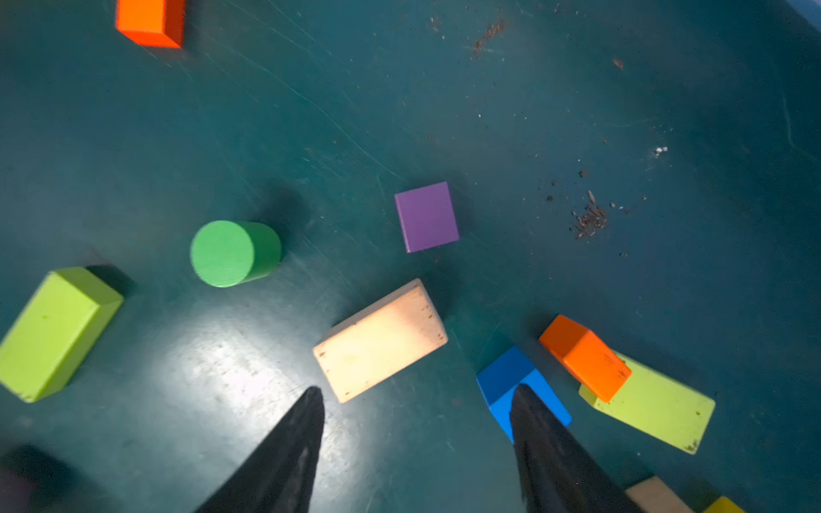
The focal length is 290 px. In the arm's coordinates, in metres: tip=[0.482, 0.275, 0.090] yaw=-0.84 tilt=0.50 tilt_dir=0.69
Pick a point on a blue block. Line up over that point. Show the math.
Blue block: at (507, 377)
Spot straight below the gripper: (409, 363)
Gap right in the image ≈ 0.052 m
Gap up in the image ≈ -0.011 m
Image right, in the arm's axes = (cos(yaw), sin(yaw)) = (cos(-0.84), sin(-0.84)) = (0.667, -0.745)
Image up, in the arm's axes = (-sin(yaw), cos(yaw)) = (0.745, 0.667)
Move = gap right × image right + gap up × image up = 0.052 × (0.667, -0.745) + (-0.011) × (0.745, 0.667) = (0.026, -0.046) m
Goal = tip + move = (0.482, 0.275) + (0.026, -0.046) = (0.508, 0.229) m
Distance to move = √(0.026² + (-0.046)²) = 0.053 m
Lined up before moving (within 0.02 m)? 0.053 ≥ 0.02, so no
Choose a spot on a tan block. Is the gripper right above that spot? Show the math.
Tan block: at (379, 339)
Spot straight below the gripper: (409, 363)
Gap right in the image ≈ -0.014 m
Gap up in the image ≈ 0.011 m
Image right, in the arm's axes = (cos(yaw), sin(yaw)) = (cos(-0.84), sin(-0.84)) = (0.667, -0.745)
Image up, in the arm's axes = (-sin(yaw), cos(yaw)) = (0.745, 0.667)
Move = gap right × image right + gap up × image up = -0.014 × (0.667, -0.745) + 0.011 × (0.745, 0.667) = (-0.001, 0.018) m
Goal = tip + move = (0.482, 0.275) + (-0.001, 0.018) = (0.481, 0.293) m
Distance to move = √((-0.001)² + 0.018²) = 0.018 m
Lined up (within 0.02 m)? 0.018 < 0.02, so yes
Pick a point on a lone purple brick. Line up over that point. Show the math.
Lone purple brick: at (426, 217)
Spot straight below the gripper: (409, 363)
Gap right in the image ≈ 0.008 m
Gap up in the image ≈ 0.066 m
Image right, in the arm's axes = (cos(yaw), sin(yaw)) = (cos(-0.84), sin(-0.84)) = (0.667, -0.745)
Image up, in the arm's axes = (-sin(yaw), cos(yaw)) = (0.745, 0.667)
Move = gap right × image right + gap up × image up = 0.008 × (0.667, -0.745) + 0.066 × (0.745, 0.667) = (0.055, 0.038) m
Goal = tip + move = (0.482, 0.275) + (0.055, 0.038) = (0.537, 0.313) m
Distance to move = √(0.055² + 0.038²) = 0.067 m
Lined up before moving (within 0.02 m)? 0.067 ≥ 0.02, so no
